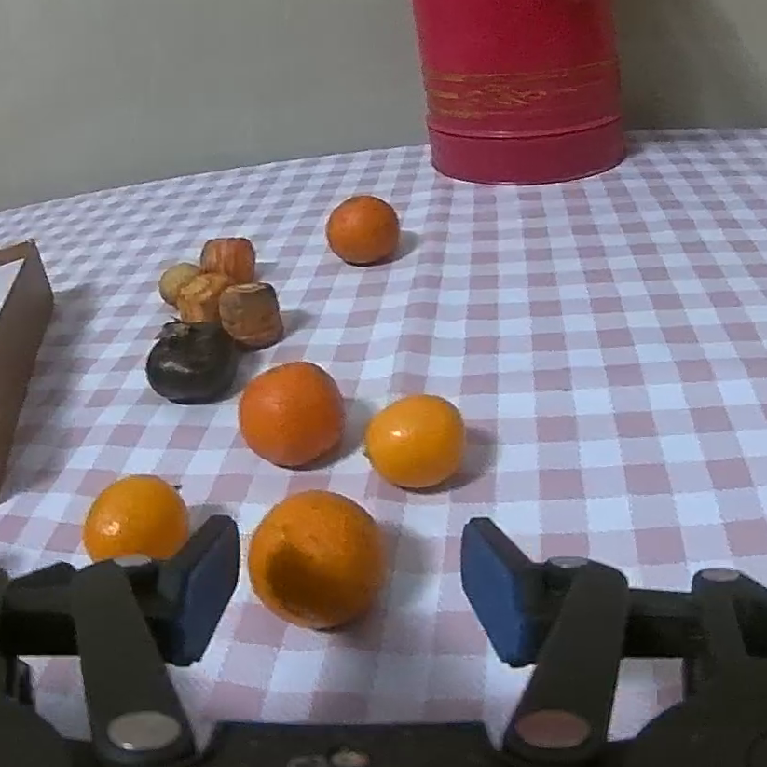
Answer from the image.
**Question:** Ignore everything else; how wide is the orange at 319,566?
1. 1.9cm 2. 1.0cm 3. 3.8cm
**Answer:** 3

